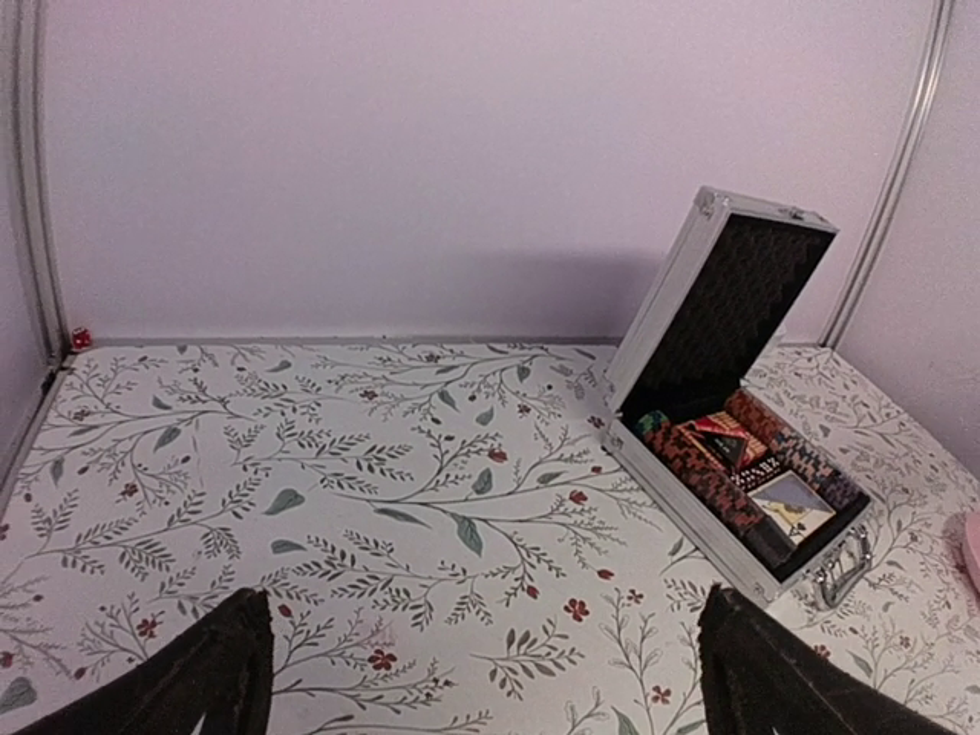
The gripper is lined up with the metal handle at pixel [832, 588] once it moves 11.3 inches right and 9.0 inches down.
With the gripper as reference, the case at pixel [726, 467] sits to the right.
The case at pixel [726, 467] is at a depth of 16.6 inches.
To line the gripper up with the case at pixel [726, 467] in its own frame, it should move 8.3 inches right and 7.1 inches down.
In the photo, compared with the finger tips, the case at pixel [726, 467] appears higher.
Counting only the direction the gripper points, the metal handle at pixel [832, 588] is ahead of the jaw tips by 6.4 inches.
